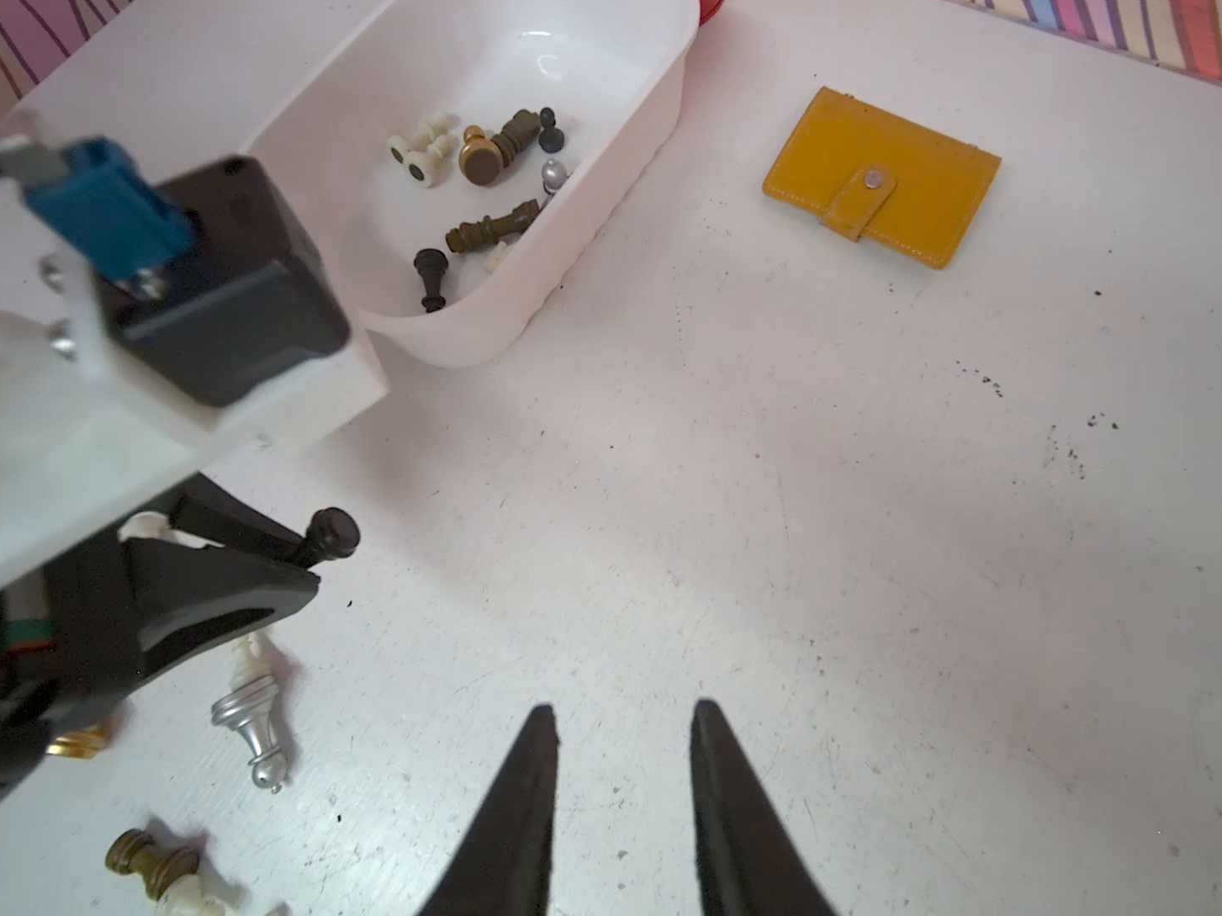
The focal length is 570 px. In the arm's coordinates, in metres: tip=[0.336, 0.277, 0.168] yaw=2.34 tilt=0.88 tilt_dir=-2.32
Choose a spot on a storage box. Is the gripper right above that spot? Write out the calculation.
Storage box: pixel (670, 81)
Going straight down, the gripper lands at: (655, 697)
Error right in the picture ≈ 0.013 m
Error up in the picture ≈ 0.275 m
Picture right, in the arm's axes = (cos(yaw), sin(yaw)) = (cos(2.34), sin(2.34)) = (-0.696, 0.718)
Picture up, in the arm's axes = (-sin(yaw), cos(yaw)) = (-0.718, -0.696)
Move = error right · picture right + error up · picture up = 0.013 · (-0.696, 0.718) + 0.275 · (-0.718, -0.696) = (-0.206, -0.182) m
New position = tip + move = (0.336, 0.277) + (-0.206, -0.182) = (0.130, 0.095) m
Distance to move = √((-0.206)² + (-0.182)²) = 0.275 m
Lined up (within 0.02 m)? 0.275 ≥ 0.02, so no
